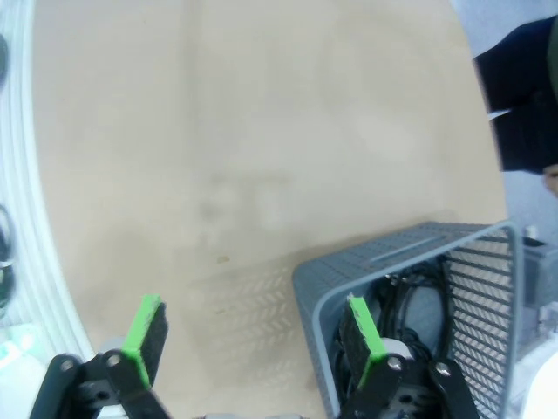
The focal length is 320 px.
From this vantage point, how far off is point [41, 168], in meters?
0.293 m
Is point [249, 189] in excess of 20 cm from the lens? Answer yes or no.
yes
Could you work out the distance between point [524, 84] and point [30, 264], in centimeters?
105.7 cm
